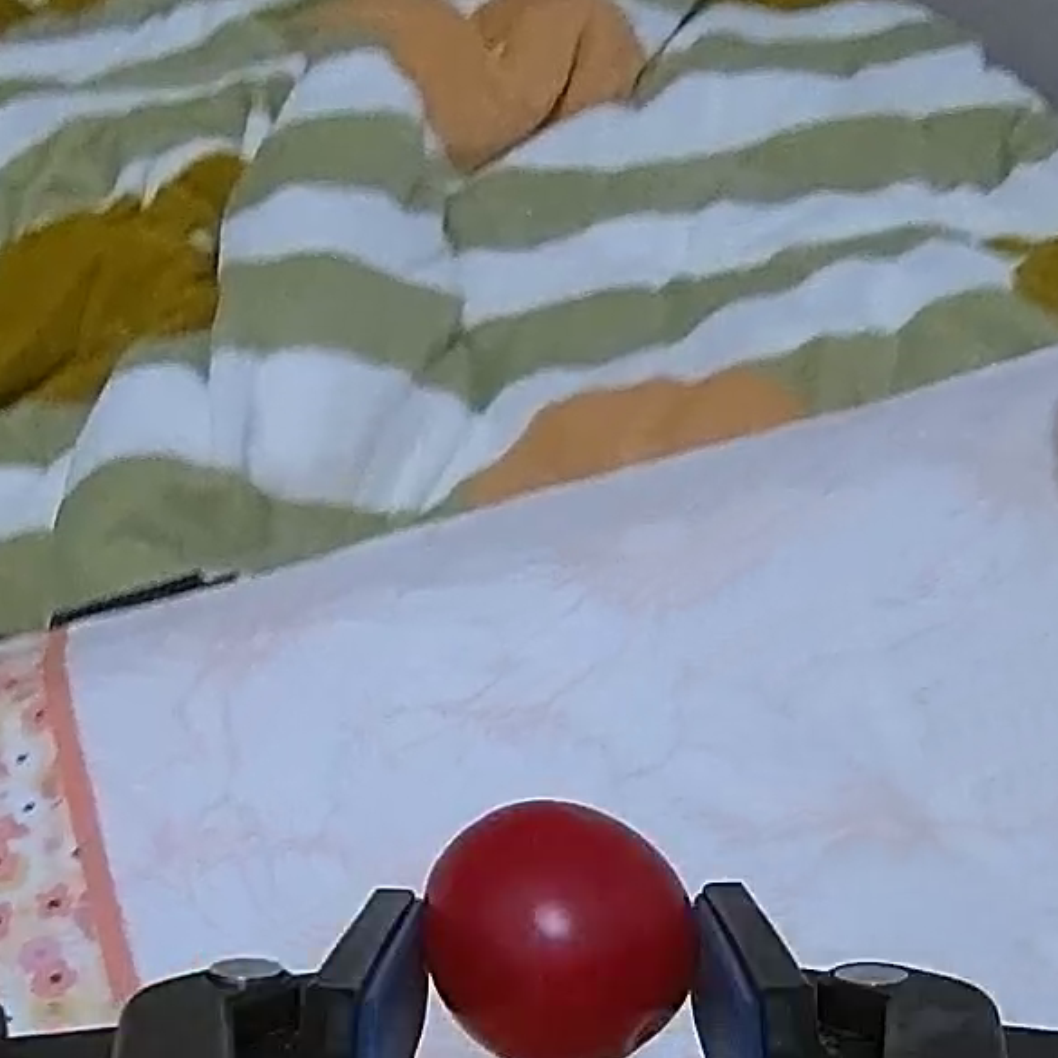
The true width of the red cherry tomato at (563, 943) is 29mm.
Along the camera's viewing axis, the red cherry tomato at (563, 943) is 141mm out.
